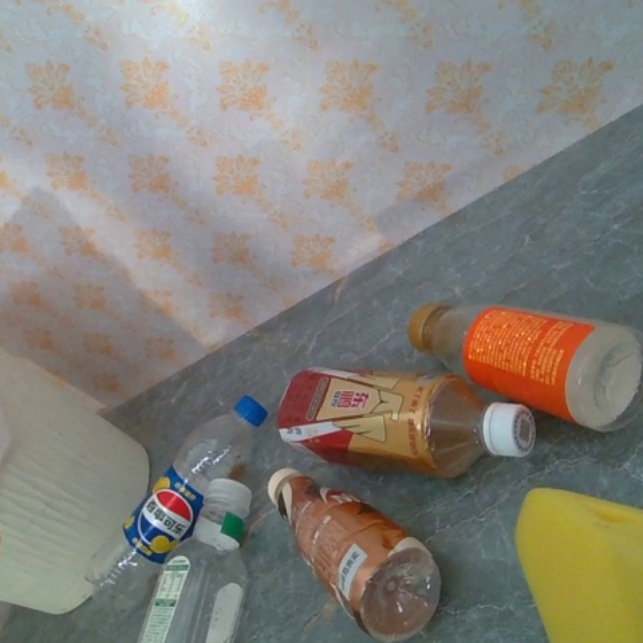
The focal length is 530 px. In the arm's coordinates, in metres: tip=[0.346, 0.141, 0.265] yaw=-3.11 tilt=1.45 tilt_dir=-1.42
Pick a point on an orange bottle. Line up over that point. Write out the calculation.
Orange bottle: at (537, 363)
Spot straight below the gripper: below the image
Offset right in the image ≈ 0.038 m
Offset up in the image ≈ 0.162 m
Image right, in the arm's axes = (cos(yaw), sin(yaw)) = (cos(-3.11), sin(-3.11)) = (-1.000, -0.032)
Image up, in the arm's axes = (-sin(yaw), cos(yaw)) = (0.032, -1.000)
Move = offset right × image right + offset up × image up = 0.038 × (-1.000, -0.032) + 0.162 × (0.032, -1.000) = (-0.033, -0.163) m
Goal = tip + move = (0.346, 0.141) + (-0.033, -0.163) = (0.313, -0.022) m
Distance to move = √((-0.033)² + (-0.163)²) = 0.166 m
Lined up already (within 0.02 m)? 0.166 ≥ 0.02, so no
